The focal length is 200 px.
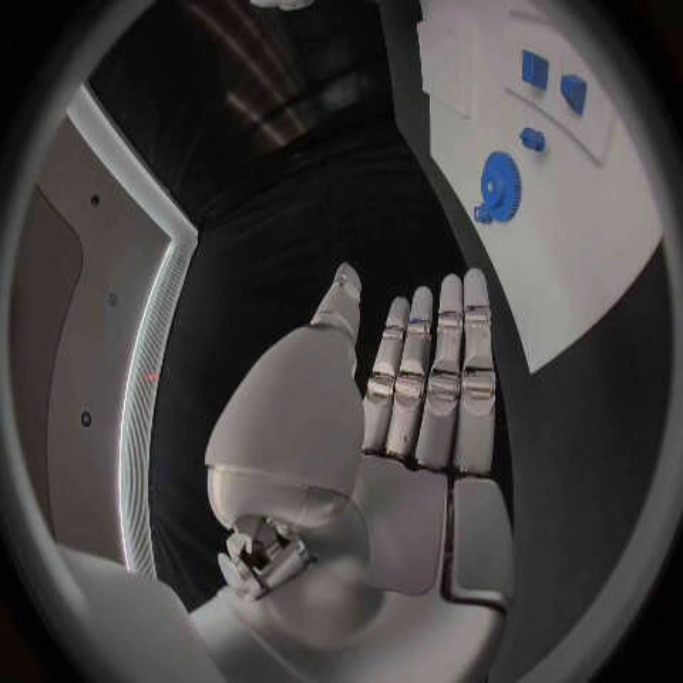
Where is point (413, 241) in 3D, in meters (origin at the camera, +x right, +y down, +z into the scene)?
(0.296, -0.349, 0.750)

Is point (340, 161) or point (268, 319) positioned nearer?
point (268, 319)

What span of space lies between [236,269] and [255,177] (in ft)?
2.31

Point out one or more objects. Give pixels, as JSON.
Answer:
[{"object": "gear", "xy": [500, 187]}, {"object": "board", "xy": [598, 229]}]

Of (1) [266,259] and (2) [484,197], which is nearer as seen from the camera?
(2) [484,197]

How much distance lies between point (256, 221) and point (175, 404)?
113.5cm

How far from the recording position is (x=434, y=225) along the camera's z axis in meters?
0.74

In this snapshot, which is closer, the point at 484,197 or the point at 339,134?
the point at 484,197

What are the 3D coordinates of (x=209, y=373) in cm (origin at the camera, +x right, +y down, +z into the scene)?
(-73.0, 13.3, 89.8)

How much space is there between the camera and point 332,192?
1010 mm

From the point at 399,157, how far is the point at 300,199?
660 millimetres

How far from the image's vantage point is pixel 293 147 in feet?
3.57

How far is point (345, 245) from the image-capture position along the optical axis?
0.85 m

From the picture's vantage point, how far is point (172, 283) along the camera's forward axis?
1.26 meters

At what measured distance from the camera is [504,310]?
7.55 inches

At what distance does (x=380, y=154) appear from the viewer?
3.321 feet

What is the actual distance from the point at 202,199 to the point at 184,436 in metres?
1.59

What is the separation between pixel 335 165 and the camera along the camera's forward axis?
1.10m
